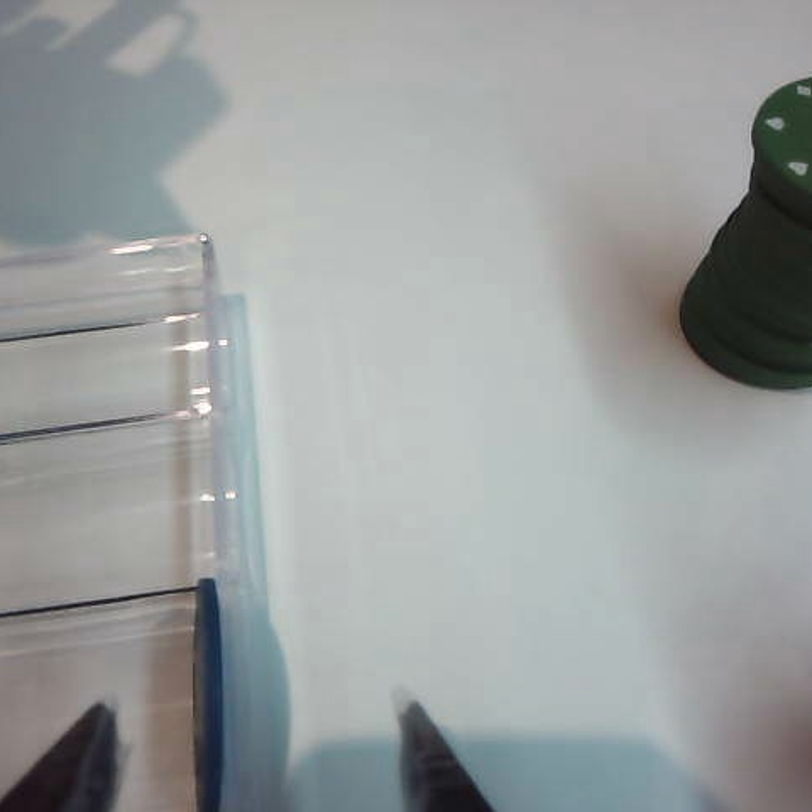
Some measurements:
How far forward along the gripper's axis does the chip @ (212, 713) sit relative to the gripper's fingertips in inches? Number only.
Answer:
0.8
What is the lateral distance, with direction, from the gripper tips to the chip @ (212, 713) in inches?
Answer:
0.5 left
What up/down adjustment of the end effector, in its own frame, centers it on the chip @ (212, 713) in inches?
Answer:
1.2 down
